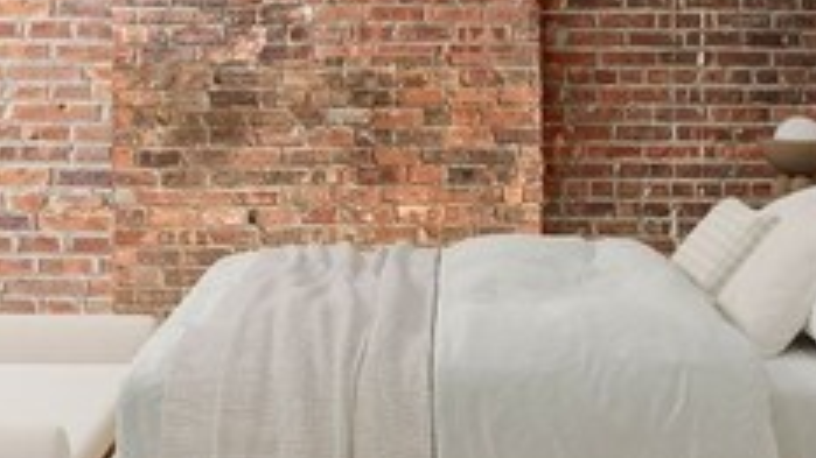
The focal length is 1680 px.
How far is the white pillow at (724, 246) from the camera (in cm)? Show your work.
Edge pixels: (768, 208), (700, 290)
Physical size ≈ 28.0 cm
Apparent size = √((768 − 700)² + (290 − 208)²) = 107 px
Depth = focal length × physical size ÷ apparent size = 1680 × 28.0 ÷ 107 = 439.6 cm
